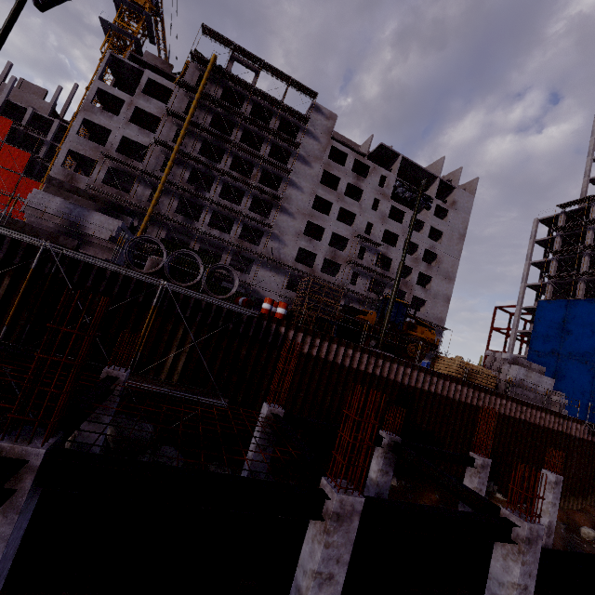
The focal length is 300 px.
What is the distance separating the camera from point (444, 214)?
168 feet

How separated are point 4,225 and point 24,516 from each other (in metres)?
12.2

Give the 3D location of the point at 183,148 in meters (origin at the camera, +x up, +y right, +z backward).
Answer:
(18.23, -13.91, -36.34)

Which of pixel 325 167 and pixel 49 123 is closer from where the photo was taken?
pixel 325 167

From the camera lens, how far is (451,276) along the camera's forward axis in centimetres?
4950

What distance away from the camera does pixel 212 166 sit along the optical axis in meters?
36.3

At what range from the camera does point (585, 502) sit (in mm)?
21812

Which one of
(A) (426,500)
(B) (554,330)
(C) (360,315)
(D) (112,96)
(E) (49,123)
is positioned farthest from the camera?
(E) (49,123)

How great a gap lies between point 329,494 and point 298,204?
39.3 meters

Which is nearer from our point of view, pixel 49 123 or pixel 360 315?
pixel 360 315

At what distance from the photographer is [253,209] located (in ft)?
147

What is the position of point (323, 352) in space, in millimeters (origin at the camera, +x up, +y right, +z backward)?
(-2875, 1377, -15461)

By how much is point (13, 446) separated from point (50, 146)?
71.1 meters

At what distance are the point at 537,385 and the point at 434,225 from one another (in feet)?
108

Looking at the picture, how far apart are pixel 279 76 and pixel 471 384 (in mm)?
43399

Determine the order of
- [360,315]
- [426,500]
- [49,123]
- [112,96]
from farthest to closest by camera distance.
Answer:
[49,123], [112,96], [360,315], [426,500]

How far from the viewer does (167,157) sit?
35.7 meters

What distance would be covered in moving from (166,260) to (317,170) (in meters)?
34.0

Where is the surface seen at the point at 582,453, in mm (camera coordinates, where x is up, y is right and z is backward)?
(-11524, 21087, -22016)

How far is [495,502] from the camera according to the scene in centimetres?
1630

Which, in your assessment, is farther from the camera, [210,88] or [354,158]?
[354,158]

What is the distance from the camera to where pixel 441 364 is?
20984 mm

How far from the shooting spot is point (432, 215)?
48.8 m
